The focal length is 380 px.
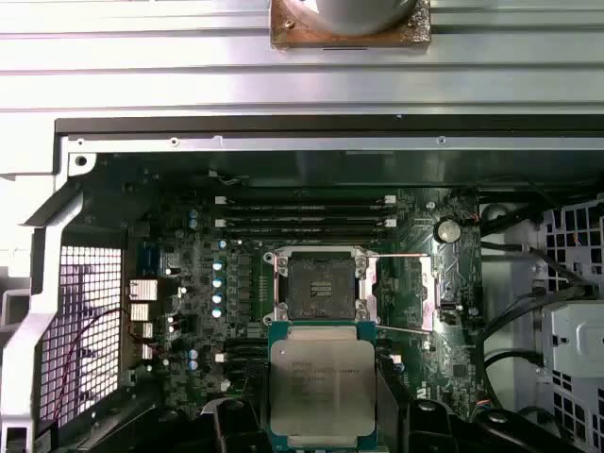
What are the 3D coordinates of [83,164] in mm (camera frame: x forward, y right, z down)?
(199, -116, -35)

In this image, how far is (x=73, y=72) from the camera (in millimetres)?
364

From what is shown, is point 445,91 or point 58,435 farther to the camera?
point 445,91

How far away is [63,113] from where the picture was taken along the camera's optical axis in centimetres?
36.0

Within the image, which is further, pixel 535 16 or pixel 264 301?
pixel 535 16

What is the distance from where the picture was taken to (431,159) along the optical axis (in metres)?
0.251

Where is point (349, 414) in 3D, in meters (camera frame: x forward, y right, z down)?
(0.150, 0.020, 0.074)

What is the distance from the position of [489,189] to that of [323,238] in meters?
0.162

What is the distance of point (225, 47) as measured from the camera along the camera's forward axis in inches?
14.29

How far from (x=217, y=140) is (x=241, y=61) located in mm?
206

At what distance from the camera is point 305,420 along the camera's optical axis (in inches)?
5.91

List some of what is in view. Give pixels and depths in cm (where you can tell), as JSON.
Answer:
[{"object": "thin wire locking lever", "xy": [406, 329]}, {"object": "cpu cover", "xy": [404, 291], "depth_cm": 33.2}]

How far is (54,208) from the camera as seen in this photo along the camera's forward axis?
20.3cm

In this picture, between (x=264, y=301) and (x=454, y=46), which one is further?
(x=454, y=46)

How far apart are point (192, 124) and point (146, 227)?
0.154 meters

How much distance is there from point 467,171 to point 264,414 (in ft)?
0.760

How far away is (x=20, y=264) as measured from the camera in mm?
340

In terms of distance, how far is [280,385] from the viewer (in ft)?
0.501
